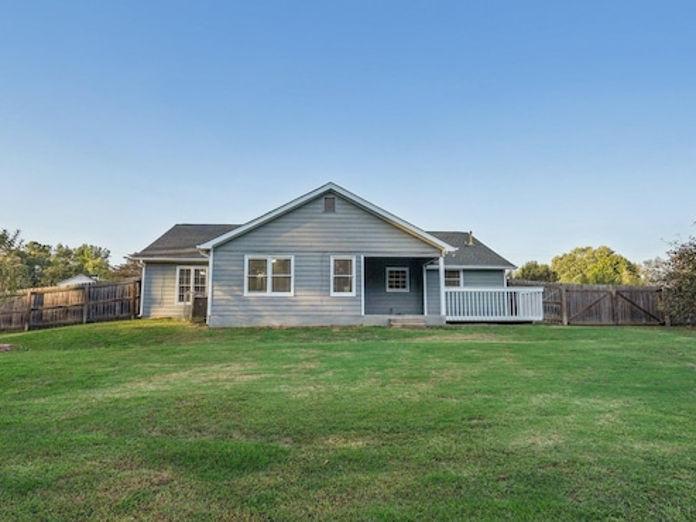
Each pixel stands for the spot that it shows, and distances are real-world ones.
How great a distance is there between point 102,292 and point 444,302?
574 inches

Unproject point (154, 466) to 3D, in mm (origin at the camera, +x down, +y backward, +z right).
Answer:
(1644, -3183, -1547)

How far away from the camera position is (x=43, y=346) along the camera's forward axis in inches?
413

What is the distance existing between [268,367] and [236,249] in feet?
25.7

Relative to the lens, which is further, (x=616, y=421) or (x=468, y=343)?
(x=468, y=343)

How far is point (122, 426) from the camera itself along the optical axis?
13.4 feet

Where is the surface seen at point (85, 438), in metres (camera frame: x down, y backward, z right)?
(1.66, -3.72, -2.46)

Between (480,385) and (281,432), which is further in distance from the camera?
(480,385)

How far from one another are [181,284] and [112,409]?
1405 cm

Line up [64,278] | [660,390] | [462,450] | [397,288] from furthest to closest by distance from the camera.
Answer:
[64,278]
[397,288]
[660,390]
[462,450]

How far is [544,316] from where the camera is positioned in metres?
17.4

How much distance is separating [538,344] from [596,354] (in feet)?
4.79

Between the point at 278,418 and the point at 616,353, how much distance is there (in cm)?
798

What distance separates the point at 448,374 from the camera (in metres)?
6.65

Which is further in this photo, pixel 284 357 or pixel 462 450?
pixel 284 357

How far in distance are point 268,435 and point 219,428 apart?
0.58 meters

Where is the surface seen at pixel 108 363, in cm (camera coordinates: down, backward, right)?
(197, -763, -460)

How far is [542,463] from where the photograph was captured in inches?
131

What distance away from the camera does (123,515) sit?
2.50 metres

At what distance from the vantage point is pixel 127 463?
10.6ft

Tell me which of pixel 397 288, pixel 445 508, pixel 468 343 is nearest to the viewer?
pixel 445 508

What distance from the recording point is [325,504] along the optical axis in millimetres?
2659

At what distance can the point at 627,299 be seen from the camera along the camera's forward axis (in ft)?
56.7
